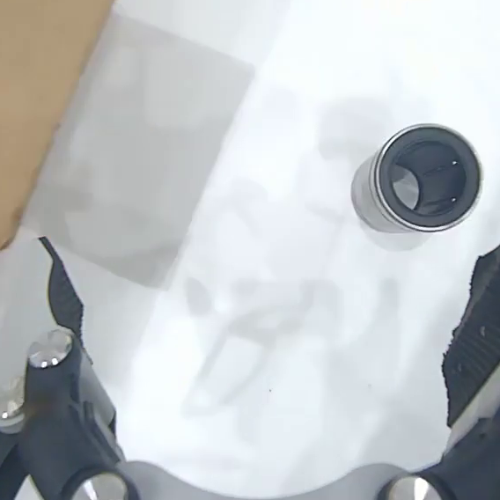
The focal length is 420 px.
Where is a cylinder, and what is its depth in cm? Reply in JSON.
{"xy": [421, 181], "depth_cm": 24.1}
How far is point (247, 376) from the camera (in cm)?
26.4
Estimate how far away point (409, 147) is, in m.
0.200
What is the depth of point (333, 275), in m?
0.263
